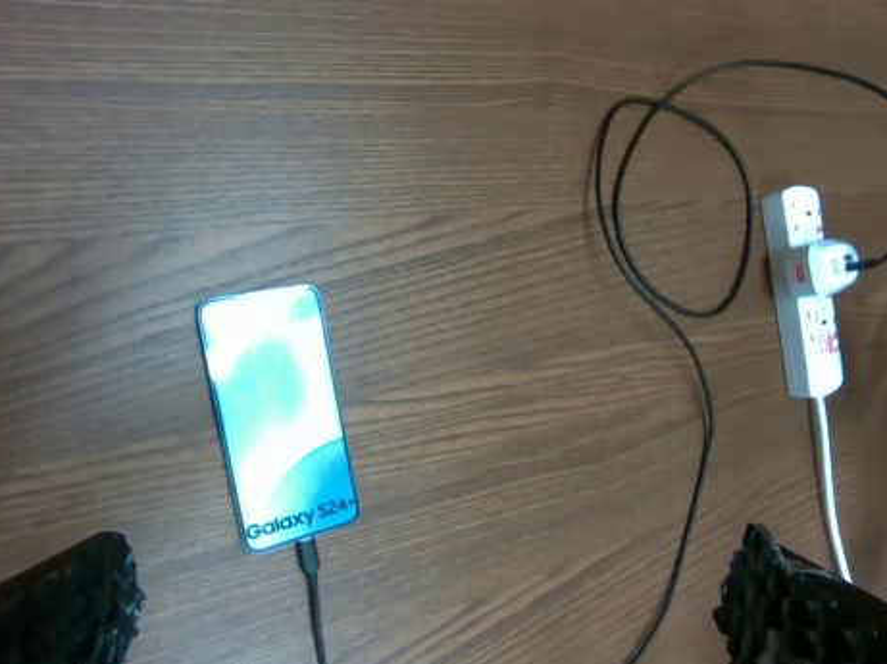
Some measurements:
Going by the picture, should the phone be shifted left or right to make it less off-centre?
=> right
Relative to the white adapter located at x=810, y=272, is steering to the left a move away from or toward it?
=> away from
When shrinking the frame from the right edge only, which survives the crop longest, the white adapter or the phone?
=> the phone
Imagine walking toward the camera from a point far beyond both objects along its line of sight. Which would you reach first, the white adapter or the phone?
=> the white adapter
If the white adapter were perfectly sharp in this shot, would any blur on the phone come from it being behind the focus or in front of the focus?
=> in front of the focus
